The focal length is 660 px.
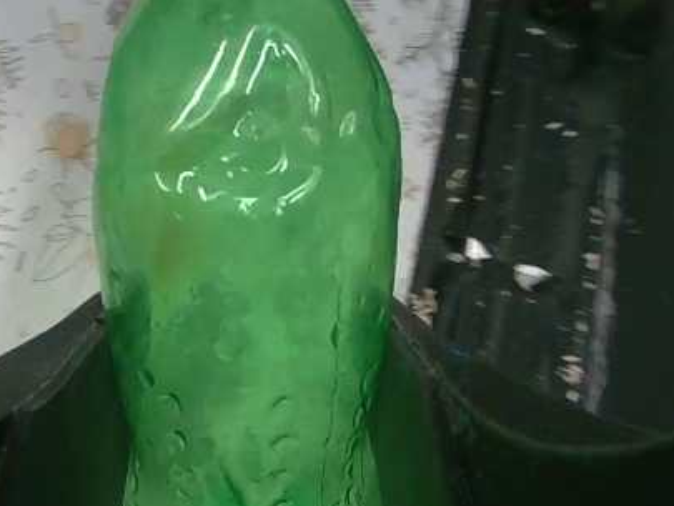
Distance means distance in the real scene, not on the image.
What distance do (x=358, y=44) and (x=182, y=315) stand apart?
52mm

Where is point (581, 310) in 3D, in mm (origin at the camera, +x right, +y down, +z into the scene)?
(107, 25, 302)

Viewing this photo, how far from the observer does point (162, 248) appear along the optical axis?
0.316 feet

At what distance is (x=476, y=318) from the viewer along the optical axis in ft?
0.954

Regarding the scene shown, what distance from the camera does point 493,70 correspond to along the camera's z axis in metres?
0.319

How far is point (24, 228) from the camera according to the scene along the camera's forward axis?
0.240 meters

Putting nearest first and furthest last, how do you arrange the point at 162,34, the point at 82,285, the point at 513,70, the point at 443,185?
the point at 162,34, the point at 82,285, the point at 443,185, the point at 513,70

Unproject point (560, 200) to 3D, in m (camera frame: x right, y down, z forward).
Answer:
(0.102, -0.024, 0.312)

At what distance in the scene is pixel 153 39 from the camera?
0.096 meters

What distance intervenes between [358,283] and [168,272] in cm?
3.0

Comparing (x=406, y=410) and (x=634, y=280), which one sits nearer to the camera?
(x=406, y=410)

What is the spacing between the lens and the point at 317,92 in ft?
0.319

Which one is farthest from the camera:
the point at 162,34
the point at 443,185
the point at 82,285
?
the point at 443,185

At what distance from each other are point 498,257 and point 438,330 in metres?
0.044

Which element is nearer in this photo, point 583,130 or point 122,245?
point 122,245

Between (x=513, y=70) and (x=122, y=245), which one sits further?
(x=513, y=70)

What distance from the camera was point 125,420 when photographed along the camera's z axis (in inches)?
4.88

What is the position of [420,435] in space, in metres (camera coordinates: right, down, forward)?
(0.012, 0.026, 0.097)

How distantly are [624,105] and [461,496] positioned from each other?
30.1 cm

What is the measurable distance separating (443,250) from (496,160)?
0.170 feet

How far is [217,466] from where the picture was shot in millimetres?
106

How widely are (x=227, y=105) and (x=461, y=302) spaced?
0.701 ft

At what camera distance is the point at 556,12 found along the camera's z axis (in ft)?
1.076
